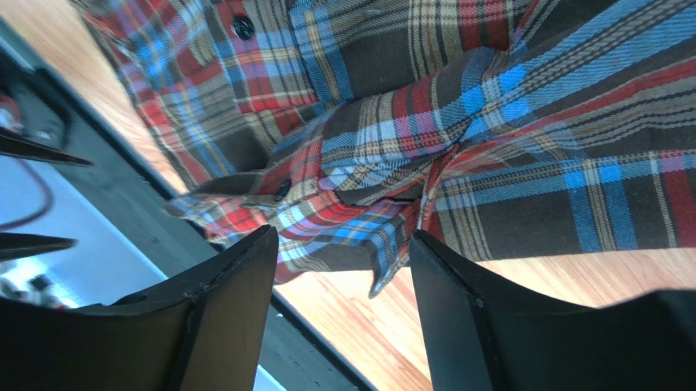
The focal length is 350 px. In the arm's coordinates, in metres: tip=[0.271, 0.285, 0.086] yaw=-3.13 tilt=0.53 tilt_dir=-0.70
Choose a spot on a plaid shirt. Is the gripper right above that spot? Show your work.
Plaid shirt: pixel (479, 121)
Going straight down, the gripper lands at: (365, 202)
Gap right in the image ≈ 0.045 m
Gap up in the image ≈ 0.048 m
Image right, in the arm's axes = (cos(yaw), sin(yaw)) = (cos(-3.13), sin(-3.13)) = (-1.000, -0.012)
Image up, in the arm's axes = (-sin(yaw), cos(yaw)) = (0.012, -1.000)
Move = gap right * image right + gap up * image up = 0.045 * (-1.000, -0.012) + 0.048 * (0.012, -1.000) = (-0.044, -0.049) m
Goal = tip + move = (0.271, 0.285) + (-0.044, -0.049) = (0.227, 0.236) m
Length of the move = sqrt((-0.044)^2 + (-0.049)^2) = 0.066 m
Lined up (within 0.02 m)? 0.066 >= 0.02, so no
